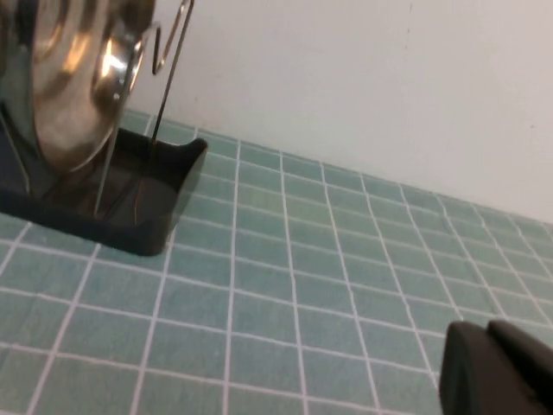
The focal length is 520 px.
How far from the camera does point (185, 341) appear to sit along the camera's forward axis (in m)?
0.331

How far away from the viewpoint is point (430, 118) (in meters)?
0.583

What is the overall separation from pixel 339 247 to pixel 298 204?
0.218 ft

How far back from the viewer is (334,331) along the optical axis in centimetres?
38.4

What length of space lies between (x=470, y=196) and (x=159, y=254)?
0.416 metres

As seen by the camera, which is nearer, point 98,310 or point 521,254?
point 98,310

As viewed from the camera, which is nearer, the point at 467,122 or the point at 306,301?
the point at 306,301

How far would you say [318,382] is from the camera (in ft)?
1.112

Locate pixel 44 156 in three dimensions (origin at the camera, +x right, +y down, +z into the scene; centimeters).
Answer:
(-15.2, -4.1, 34.8)

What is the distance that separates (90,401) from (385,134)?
43.1 centimetres

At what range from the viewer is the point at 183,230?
42.4 centimetres

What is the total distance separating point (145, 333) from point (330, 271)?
0.573 ft

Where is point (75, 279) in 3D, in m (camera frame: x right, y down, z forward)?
(-0.129, 0.039, 0.343)

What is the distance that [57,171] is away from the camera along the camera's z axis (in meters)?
0.374

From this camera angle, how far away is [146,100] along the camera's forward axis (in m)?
0.562

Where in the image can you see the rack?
[165,203]

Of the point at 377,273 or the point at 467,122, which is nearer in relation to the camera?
the point at 377,273

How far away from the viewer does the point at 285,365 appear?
34.2 cm
